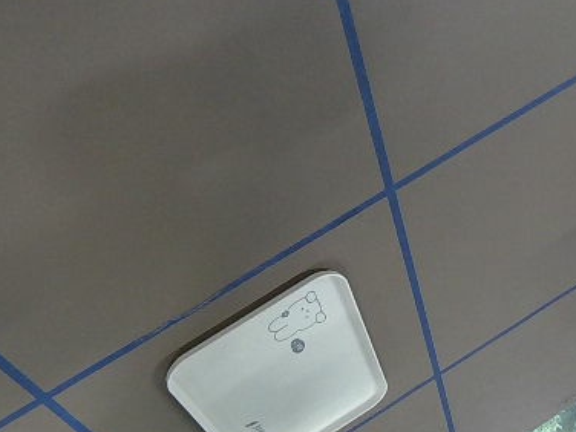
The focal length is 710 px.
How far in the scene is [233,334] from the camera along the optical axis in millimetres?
751

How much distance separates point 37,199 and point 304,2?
25.4 centimetres

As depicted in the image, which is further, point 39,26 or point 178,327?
point 178,327

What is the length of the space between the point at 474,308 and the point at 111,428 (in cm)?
49.2

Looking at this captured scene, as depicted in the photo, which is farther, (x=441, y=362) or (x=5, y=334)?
(x=441, y=362)

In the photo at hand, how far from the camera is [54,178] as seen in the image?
0.545 m

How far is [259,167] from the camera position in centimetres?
63.0

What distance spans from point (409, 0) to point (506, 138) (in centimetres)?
23.2

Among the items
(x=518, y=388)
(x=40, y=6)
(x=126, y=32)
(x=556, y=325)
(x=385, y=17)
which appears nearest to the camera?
(x=40, y=6)

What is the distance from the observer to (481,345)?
1.022 m

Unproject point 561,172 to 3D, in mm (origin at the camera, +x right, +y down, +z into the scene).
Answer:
(324, -51, 845)

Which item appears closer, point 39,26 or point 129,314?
point 39,26

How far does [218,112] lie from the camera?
1.889 feet

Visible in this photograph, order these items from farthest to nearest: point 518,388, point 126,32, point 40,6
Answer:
1. point 518,388
2. point 126,32
3. point 40,6

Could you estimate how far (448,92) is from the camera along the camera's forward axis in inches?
26.81

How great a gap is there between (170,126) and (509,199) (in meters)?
0.445

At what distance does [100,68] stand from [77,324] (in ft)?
0.821

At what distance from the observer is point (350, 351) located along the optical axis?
0.868m

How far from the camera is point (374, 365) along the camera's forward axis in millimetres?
907

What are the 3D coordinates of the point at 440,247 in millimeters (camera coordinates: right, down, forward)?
(177, 37, 826)

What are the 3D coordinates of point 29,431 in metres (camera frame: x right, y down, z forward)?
(-0.258, 0.215, 0.701)

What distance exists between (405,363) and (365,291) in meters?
0.193

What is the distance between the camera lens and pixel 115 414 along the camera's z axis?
745 mm
